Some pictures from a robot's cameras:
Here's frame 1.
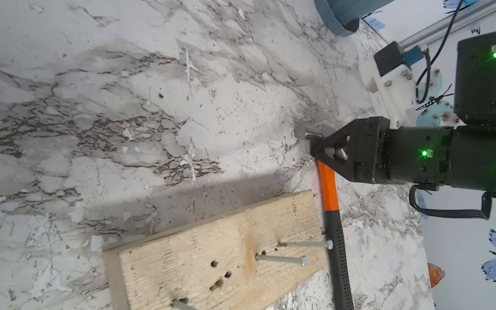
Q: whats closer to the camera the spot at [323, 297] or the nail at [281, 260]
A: The nail at [281, 260]
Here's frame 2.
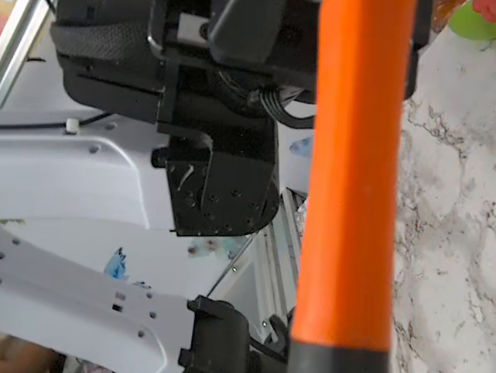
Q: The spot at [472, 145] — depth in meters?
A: About 0.468 m
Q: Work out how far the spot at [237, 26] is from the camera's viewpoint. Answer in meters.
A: About 0.142 m
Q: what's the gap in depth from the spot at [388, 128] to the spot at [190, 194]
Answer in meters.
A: About 0.195 m
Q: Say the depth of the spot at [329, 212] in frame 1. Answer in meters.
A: About 0.358 m
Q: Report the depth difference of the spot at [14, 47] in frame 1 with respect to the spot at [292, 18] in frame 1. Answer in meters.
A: About -0.231 m
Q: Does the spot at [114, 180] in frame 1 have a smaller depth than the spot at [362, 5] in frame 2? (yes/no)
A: No
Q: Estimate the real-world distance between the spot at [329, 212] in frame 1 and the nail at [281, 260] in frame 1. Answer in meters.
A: About 0.170 m
